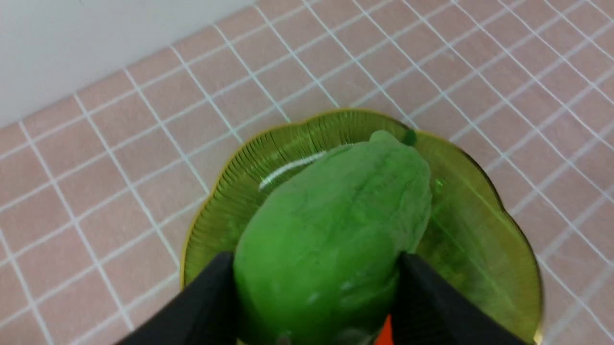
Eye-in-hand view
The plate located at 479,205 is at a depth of 341 millimeters.
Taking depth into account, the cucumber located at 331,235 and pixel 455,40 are 451 millimeters apart.
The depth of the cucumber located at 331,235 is 99 millimeters.
